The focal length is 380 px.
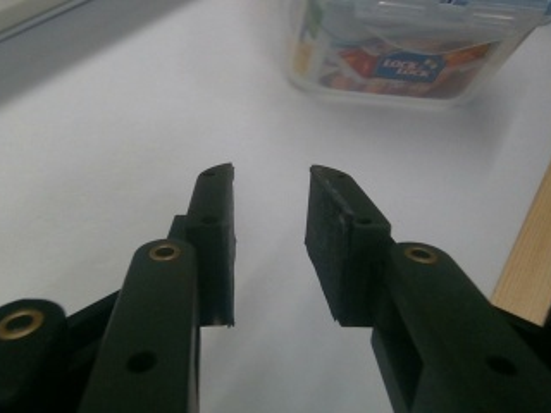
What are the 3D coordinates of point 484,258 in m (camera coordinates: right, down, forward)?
(0.097, 0.024, 0.181)

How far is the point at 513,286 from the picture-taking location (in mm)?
175

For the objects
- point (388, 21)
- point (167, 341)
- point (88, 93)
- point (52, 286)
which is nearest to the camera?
point (167, 341)

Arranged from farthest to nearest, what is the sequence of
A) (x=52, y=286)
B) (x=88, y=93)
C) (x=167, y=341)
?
(x=88, y=93)
(x=52, y=286)
(x=167, y=341)

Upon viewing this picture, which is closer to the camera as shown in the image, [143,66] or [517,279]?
[517,279]

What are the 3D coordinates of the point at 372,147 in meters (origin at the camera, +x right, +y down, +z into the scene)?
(0.052, -0.032, 0.207)

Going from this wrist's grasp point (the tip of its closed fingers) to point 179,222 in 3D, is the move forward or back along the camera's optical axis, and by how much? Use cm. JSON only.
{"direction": "back", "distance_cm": 2.1}

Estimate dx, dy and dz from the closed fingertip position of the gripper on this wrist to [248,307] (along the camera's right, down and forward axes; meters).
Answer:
(-0.012, 0.038, 0.035)

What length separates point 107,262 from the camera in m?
0.145

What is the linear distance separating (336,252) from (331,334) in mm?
72

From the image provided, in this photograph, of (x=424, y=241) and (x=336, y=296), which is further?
(x=424, y=241)

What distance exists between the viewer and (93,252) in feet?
0.481

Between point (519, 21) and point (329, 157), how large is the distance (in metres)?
0.102

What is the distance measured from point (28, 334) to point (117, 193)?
11.8cm

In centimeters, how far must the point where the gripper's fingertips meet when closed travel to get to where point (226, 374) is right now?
6.4

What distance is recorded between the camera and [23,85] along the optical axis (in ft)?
0.611

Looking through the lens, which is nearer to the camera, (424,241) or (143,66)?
(424,241)

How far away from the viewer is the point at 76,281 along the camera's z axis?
0.455 ft

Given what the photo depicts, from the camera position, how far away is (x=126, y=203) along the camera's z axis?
161 mm

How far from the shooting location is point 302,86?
216 mm

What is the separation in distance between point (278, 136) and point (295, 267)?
7.4cm

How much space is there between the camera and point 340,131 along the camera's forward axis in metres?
0.209

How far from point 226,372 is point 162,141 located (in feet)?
0.367

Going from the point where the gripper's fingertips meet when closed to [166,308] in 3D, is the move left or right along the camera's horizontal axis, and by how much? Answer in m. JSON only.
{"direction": "left", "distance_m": 0.019}

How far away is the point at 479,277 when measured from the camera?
17.5 cm

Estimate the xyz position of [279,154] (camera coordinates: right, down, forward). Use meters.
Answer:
(0.002, -0.027, 0.193)

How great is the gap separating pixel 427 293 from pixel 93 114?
179 mm
